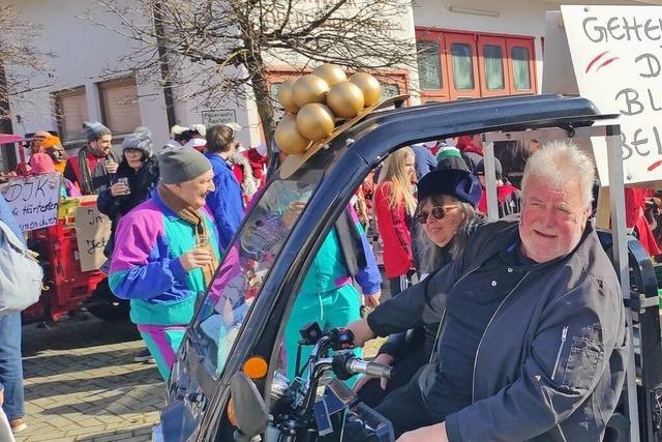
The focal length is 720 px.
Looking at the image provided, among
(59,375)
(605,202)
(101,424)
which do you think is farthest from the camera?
(59,375)

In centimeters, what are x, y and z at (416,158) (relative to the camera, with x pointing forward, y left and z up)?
(565, -67, 49)

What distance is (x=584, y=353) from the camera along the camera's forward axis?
6.15ft

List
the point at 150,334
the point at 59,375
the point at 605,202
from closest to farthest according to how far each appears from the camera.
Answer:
the point at 605,202 < the point at 150,334 < the point at 59,375

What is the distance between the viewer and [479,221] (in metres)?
2.97

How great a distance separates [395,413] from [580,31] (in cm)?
152

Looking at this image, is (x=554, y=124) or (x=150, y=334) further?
(x=150, y=334)

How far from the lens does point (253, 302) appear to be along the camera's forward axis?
6.22ft

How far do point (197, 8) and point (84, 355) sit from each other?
11.9 feet

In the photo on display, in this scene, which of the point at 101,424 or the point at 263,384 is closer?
the point at 263,384

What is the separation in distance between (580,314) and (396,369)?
1.14m

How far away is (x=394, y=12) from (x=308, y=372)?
7.72 metres

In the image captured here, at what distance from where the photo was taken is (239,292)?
84.2 inches

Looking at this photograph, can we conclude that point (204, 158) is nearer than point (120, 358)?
Yes

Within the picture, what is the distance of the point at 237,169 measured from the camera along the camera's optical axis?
7.55m

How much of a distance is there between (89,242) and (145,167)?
3.45 ft

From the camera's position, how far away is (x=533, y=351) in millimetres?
1935

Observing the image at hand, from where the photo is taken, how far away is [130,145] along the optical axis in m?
5.96

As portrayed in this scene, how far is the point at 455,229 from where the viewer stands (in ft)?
9.73

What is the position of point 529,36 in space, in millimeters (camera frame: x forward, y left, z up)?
(15680, -4318, 4014)

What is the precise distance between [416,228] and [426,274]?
518 millimetres

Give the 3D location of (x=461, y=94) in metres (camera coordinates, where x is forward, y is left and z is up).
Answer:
(14.10, -2.57, 2.47)

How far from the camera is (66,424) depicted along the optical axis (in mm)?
4840
